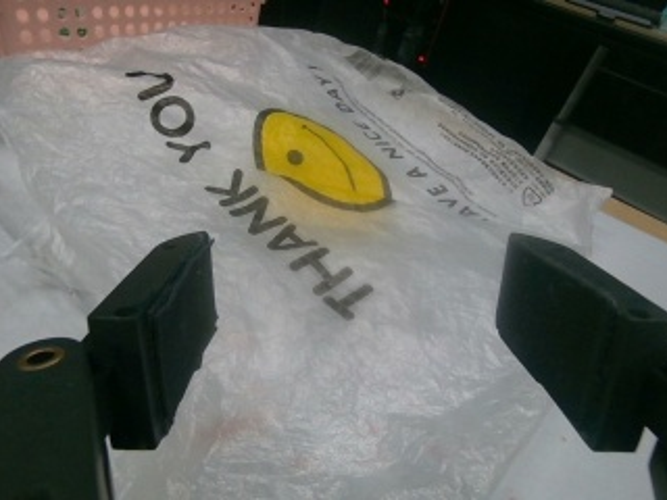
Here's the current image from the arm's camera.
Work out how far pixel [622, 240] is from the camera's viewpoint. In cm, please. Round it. 38
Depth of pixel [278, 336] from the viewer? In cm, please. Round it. 23
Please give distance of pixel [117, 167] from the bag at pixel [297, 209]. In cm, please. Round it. 13
